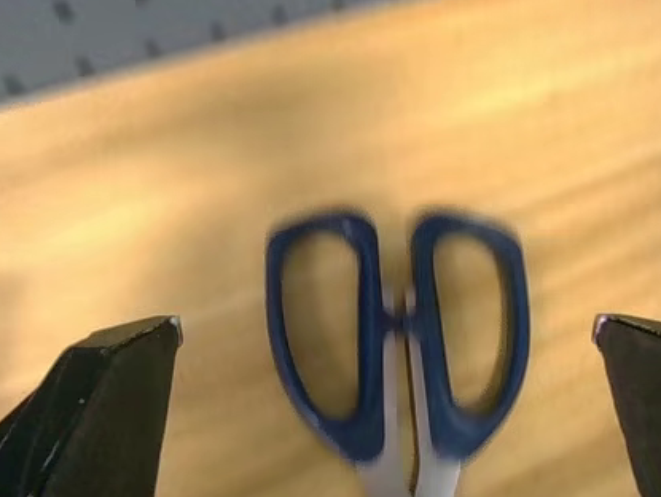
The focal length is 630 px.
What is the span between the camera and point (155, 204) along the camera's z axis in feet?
0.679

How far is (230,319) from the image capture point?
7.52 inches

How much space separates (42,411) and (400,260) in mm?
144

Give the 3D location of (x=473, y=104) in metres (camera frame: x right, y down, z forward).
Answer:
(0.053, -0.053, 0.234)

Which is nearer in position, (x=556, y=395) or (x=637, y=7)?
(x=556, y=395)

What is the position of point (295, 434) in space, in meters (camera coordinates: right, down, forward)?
(-0.010, 0.053, 0.177)

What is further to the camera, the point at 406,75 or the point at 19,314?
the point at 406,75

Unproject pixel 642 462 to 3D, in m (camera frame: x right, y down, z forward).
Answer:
(0.046, 0.032, 0.091)

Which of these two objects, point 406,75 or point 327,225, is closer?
point 327,225

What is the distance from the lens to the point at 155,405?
9.3cm

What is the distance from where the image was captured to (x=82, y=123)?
0.219 m

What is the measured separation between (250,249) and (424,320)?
5.9 centimetres

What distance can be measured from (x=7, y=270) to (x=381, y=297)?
11.5 centimetres

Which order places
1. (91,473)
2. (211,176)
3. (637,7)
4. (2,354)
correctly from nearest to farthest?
1. (91,473)
2. (2,354)
3. (211,176)
4. (637,7)

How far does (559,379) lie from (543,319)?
0.78 inches

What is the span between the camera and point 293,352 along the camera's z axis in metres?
0.187

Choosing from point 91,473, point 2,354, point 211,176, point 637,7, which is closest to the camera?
point 91,473

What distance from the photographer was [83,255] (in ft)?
0.649

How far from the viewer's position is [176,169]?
21.3cm

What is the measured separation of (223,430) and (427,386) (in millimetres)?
59

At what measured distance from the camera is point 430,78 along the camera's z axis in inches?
9.36

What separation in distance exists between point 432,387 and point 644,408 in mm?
90

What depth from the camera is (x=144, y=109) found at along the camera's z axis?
0.223m
